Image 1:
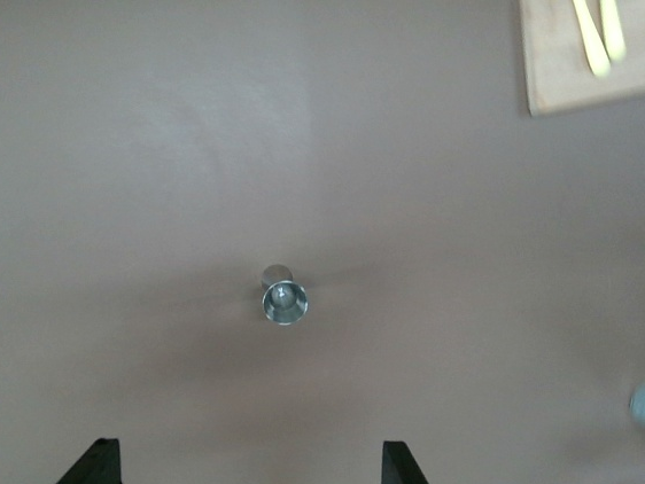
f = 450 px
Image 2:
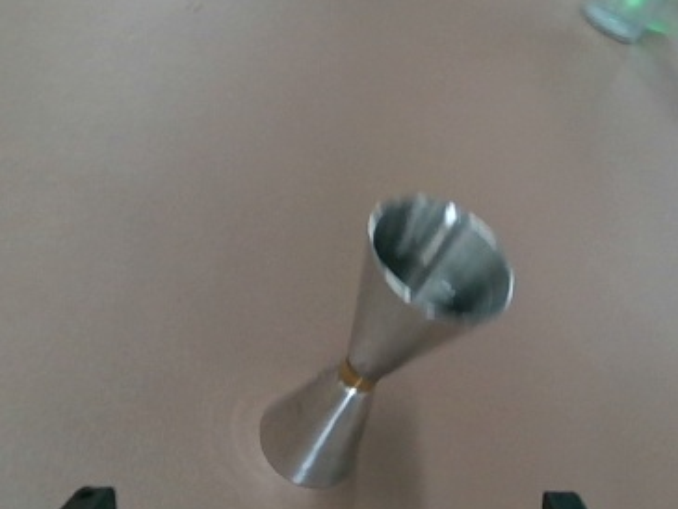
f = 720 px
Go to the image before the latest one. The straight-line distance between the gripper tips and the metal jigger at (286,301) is 332 mm.
